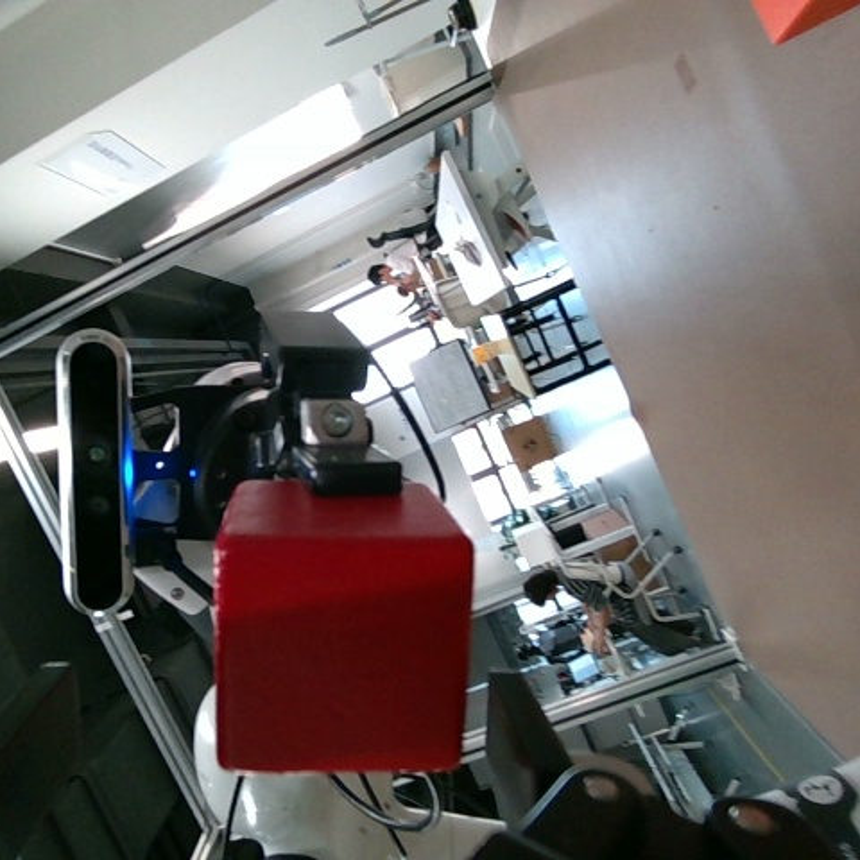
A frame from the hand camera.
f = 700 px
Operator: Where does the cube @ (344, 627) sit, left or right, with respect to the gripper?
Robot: Going by the photo, right.
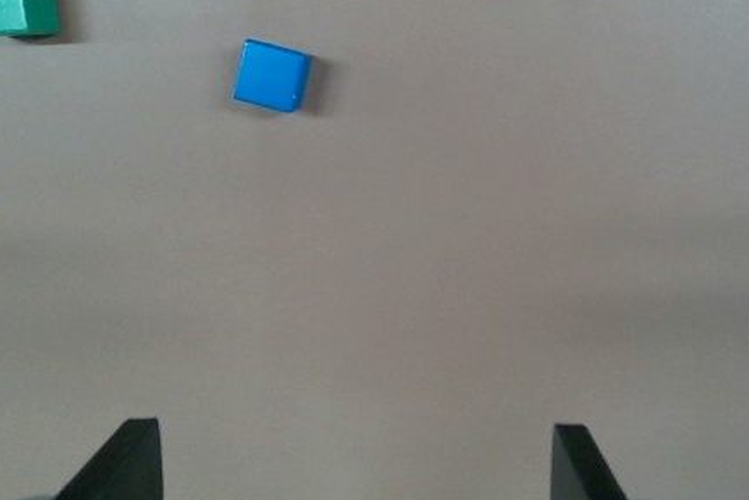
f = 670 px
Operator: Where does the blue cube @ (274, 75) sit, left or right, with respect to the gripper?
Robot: Going by the photo, left.
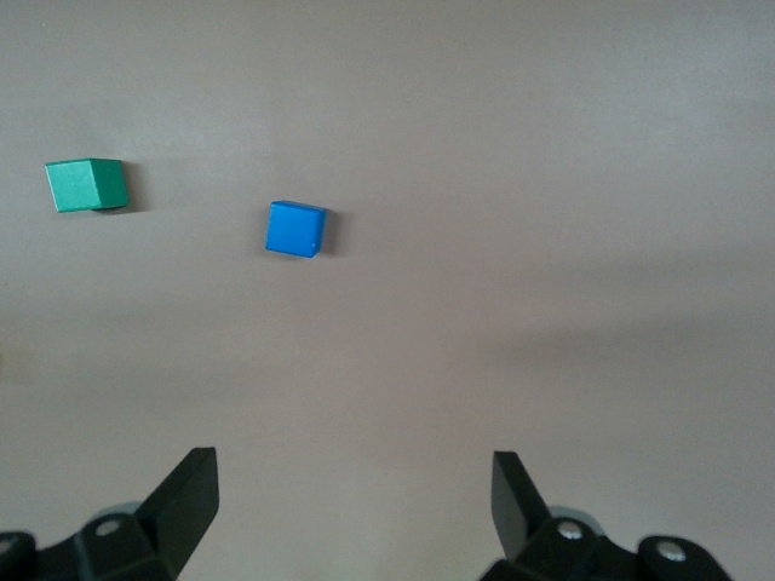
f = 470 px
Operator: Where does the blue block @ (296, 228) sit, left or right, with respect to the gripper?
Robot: Going by the photo, left.
